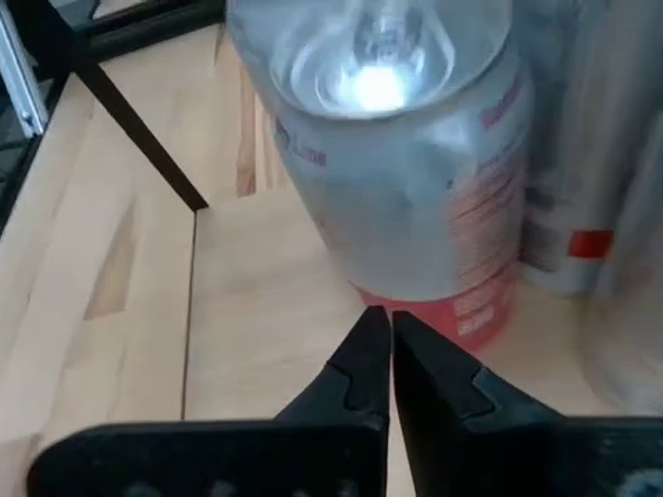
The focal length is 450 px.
distance the surface at x=138, y=333 to the surface at x=33, y=149: 28.4 centimeters.
camera-to-silver-and-pink can at x=399, y=152 distance: 8.8 centimeters.
3D dist the surface at x=232, y=144 to the silver-and-pink can at x=399, y=152: 30.7 centimeters.
estimated 3D distance, the surface at x=206, y=101 to the surface at x=392, y=275: 35.6 centimeters.
the surface at x=649, y=272 vs the surface at x=232, y=144 nearer: The surface at x=649, y=272.
the surface at x=138, y=333 depth (from camera): 28.8 centimeters.
